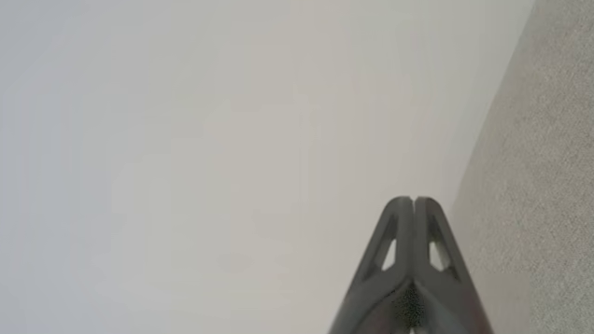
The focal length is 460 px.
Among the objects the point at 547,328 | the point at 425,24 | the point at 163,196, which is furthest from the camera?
the point at 163,196

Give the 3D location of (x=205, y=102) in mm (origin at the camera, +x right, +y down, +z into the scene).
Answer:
(-126, -93, 691)

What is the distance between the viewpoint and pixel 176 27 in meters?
0.637

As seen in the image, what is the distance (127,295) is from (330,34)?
1.739ft

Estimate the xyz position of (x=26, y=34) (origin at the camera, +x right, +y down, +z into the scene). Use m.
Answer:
(-0.345, -0.175, 0.671)

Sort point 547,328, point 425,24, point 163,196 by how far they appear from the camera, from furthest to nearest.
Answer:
point 163,196, point 425,24, point 547,328

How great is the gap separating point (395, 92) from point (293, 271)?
0.360 meters

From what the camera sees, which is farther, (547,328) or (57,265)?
(57,265)

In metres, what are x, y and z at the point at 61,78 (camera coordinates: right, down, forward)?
(-0.315, -0.122, 0.702)

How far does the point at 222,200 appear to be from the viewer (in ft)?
2.554

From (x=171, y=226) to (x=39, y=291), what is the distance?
0.694 feet

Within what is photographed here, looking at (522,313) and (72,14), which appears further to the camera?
(72,14)

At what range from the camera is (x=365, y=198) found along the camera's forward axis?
0.747 meters

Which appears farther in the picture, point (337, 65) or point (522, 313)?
point (337, 65)

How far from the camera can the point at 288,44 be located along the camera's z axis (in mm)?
628

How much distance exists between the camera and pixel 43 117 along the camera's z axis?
73.8 cm

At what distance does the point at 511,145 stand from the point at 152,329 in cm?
71.0

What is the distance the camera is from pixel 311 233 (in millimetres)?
785

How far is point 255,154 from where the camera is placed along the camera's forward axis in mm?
728

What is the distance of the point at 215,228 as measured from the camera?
31.94 inches

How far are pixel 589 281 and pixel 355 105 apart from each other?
48.3 centimetres

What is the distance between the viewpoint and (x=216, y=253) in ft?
2.758

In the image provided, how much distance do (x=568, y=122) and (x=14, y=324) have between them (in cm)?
88.0
